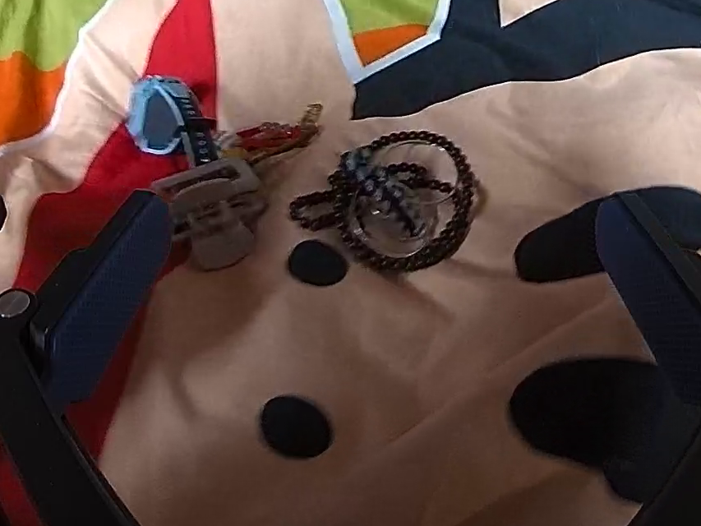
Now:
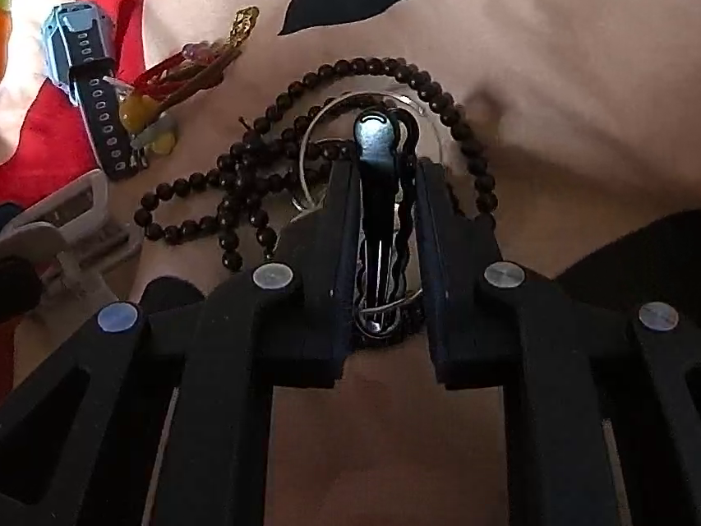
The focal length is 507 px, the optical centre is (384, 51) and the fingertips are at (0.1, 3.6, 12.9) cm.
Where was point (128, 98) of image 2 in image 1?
[226, 148]
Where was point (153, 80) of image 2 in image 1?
[248, 139]
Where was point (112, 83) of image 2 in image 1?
[212, 137]
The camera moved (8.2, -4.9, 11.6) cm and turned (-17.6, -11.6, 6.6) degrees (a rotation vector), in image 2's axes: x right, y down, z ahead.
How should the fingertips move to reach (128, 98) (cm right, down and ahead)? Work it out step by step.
Match in image 1: (226, 148)
Lens distortion: too large to triangulate
Depth ≈ 19.9 cm
Right of the camera ≈ -11.1 cm
Down from the camera ≈ 2.0 cm
Offset = (right, down, depth) − fingertips = (-11.1, 2.0, 19.9) − (0.1, 3.6, 12.9) = (-11.2, -1.6, 7.0) cm
Is that point where the fingertips would close? no
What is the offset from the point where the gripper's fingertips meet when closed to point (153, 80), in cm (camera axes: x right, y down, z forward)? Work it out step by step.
Match in image 1: (248, 139)
Lens distortion: noticeable, but triangulation still works here
With the camera's turn undone = (248, 139) rotated by (17.6, 11.6, -6.6) degrees = (357, -10)
Parallax in x = 357 − 153 = 204 px
Pixels from centre = 357 − 384 = -27 px
Depth = (focal length × move right − pixels from centre × move ahead) ÷ parallax = (507 × 8.2 − (-27) × 11.6) ÷ 204 = (4157.4 − (-313.2)) ÷ 204 = 4470.6 ÷ 204 = 21.9 cm
Right of the camera ≈ -10.8 cm
Down from the camera ≈ 1.4 cm
Offset = (right, down, depth) − fingertips = (-10.8, 1.4, 21.9) − (0.1, 3.6, 12.9) = (-10.9, -2.2, 9.0) cm
Is that point where the fingertips would close? no
